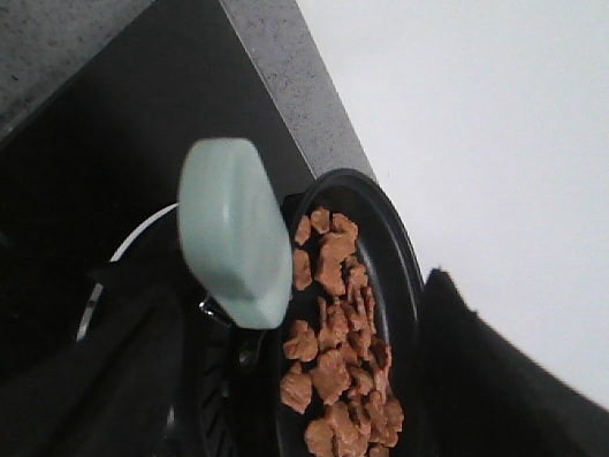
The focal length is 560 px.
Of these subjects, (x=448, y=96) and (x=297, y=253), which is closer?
(x=297, y=253)

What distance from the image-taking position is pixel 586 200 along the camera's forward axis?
46.7 centimetres

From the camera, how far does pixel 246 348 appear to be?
181 mm

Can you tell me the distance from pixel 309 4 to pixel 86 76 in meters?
0.230

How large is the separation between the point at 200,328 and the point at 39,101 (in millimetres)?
107

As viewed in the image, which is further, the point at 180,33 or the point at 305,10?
the point at 305,10

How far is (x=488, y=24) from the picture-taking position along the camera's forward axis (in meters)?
0.386

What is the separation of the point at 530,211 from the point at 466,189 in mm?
57

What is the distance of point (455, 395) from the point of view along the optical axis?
100mm

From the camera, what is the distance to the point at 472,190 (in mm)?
495

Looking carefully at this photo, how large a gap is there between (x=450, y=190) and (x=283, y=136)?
0.200 meters

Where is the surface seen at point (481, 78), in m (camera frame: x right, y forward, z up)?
(0.133, 0.417, 0.112)

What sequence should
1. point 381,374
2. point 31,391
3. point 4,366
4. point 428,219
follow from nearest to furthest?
1. point 31,391
2. point 4,366
3. point 381,374
4. point 428,219

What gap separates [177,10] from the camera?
0.290m

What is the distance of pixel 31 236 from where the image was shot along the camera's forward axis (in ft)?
0.671

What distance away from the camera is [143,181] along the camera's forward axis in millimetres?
253

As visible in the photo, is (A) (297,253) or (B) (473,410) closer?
(B) (473,410)

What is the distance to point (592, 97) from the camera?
40.1 centimetres

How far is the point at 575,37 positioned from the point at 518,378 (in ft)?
1.184

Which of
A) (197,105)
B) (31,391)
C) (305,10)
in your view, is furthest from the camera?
(305,10)

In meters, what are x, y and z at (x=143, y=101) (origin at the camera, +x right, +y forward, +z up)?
(-0.074, 0.260, 0.058)

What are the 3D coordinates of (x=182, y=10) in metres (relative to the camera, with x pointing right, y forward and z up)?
(-0.064, 0.293, 0.114)

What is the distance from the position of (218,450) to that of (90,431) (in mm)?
161
